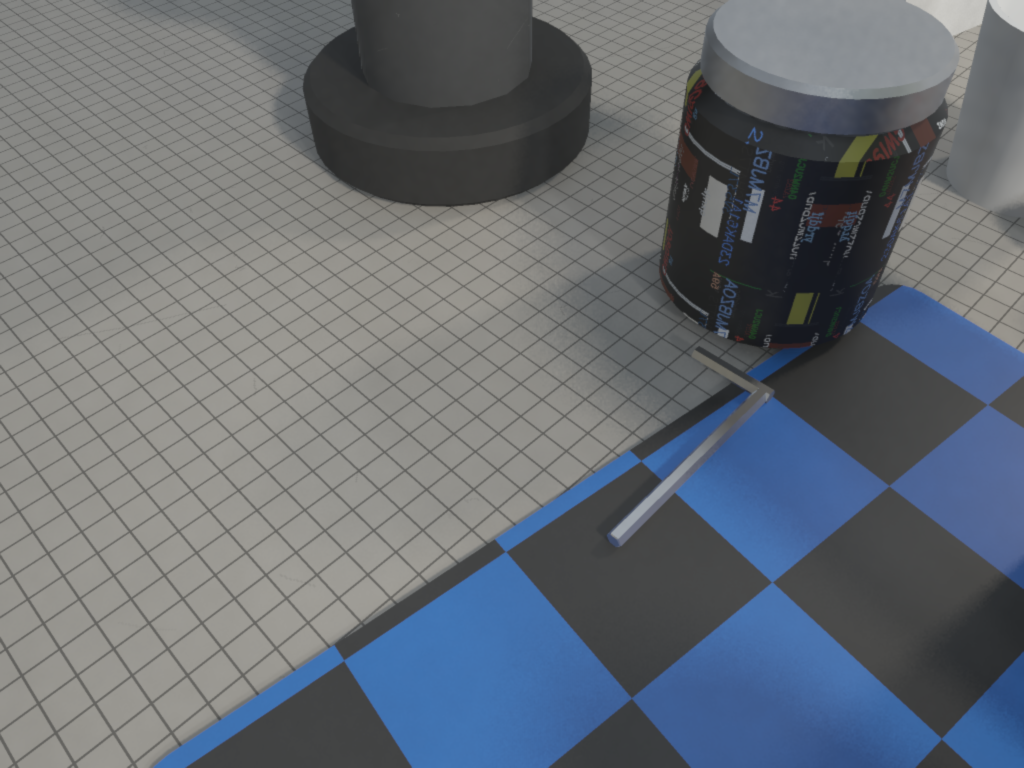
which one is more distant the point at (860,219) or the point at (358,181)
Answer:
The point at (358,181)
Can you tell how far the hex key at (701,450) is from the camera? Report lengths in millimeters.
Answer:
266 millimetres
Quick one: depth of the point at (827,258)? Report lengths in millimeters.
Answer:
264 millimetres
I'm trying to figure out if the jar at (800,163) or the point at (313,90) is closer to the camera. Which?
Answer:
The jar at (800,163)
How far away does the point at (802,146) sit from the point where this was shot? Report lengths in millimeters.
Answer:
239 millimetres
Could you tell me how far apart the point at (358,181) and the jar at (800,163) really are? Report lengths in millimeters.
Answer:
203 millimetres
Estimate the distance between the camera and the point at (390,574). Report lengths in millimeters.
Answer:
245 millimetres
